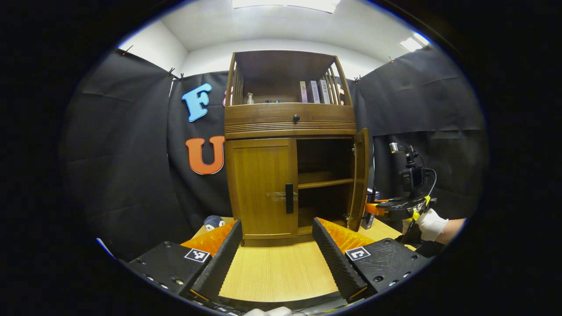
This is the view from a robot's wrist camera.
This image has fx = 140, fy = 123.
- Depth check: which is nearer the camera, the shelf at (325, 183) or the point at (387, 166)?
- The shelf at (325, 183).
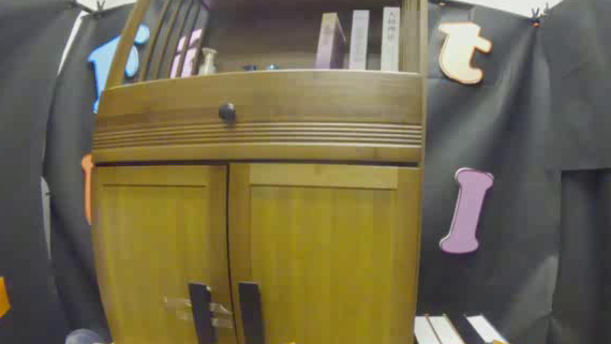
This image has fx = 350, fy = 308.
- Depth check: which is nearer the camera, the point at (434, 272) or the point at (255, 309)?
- The point at (255, 309).
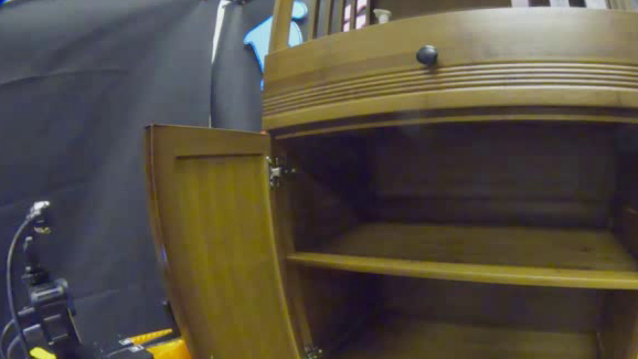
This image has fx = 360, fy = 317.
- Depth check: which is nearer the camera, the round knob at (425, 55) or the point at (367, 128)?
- The round knob at (425, 55).
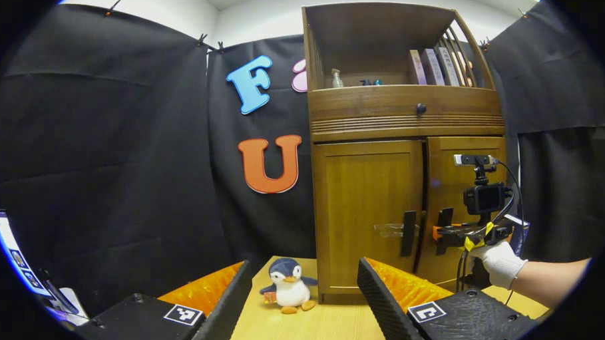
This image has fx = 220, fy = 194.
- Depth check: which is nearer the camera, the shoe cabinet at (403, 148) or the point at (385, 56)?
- The shoe cabinet at (403, 148).
